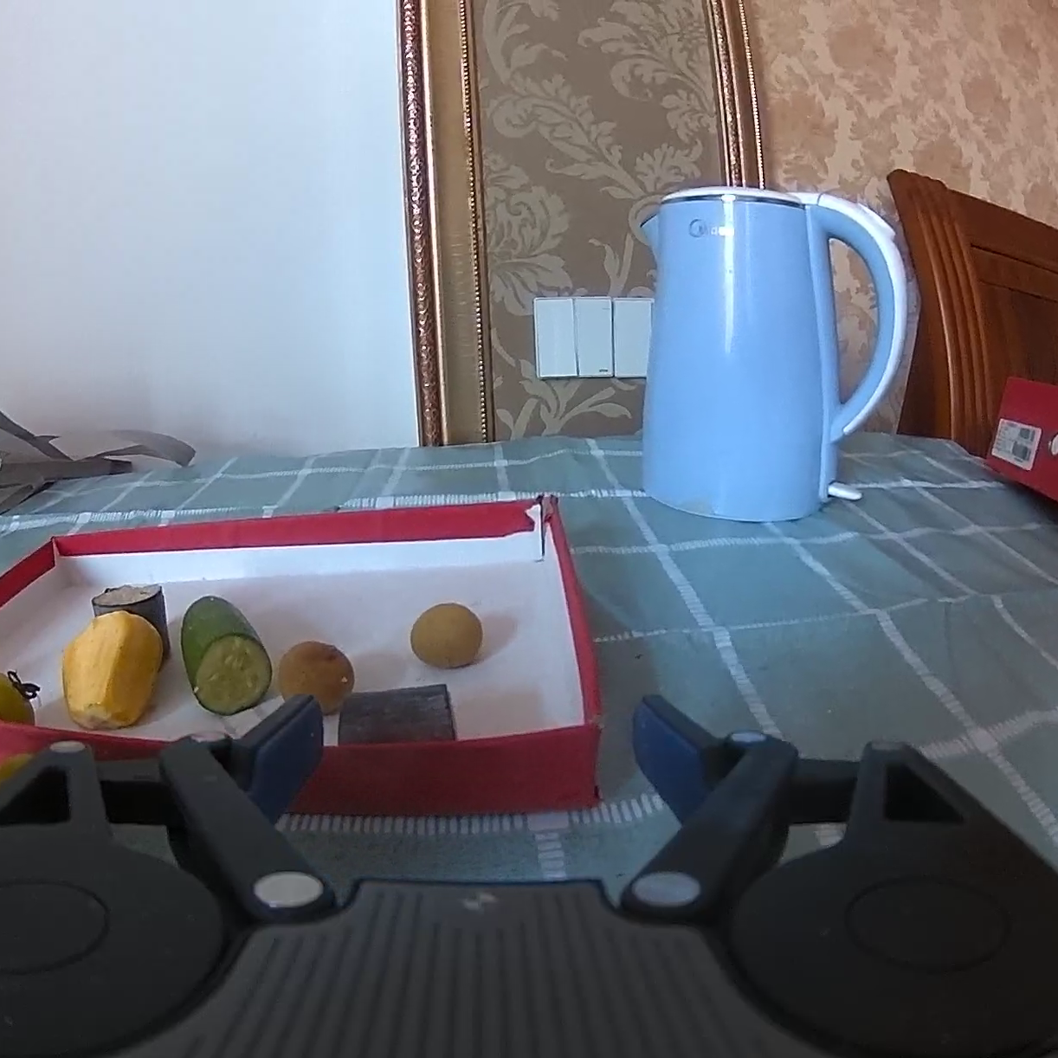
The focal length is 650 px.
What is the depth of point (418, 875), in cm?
17.3
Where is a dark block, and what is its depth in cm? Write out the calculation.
Position in the image: (399, 712)
Edges: (339, 717), (452, 711)
Size in the image = sqrt((452 - 339)^2 + (717 - 711)^2) = 113 px
True size: about 3.5 cm
Distance = focal length * true size / size in the image = 650 * 3.5 / 113 = 20.1 cm
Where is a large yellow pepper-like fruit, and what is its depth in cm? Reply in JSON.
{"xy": [110, 666], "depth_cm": 22.8}
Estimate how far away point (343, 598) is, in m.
0.334
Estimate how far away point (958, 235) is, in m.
0.617
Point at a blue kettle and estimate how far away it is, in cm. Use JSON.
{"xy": [745, 416], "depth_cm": 41.3}
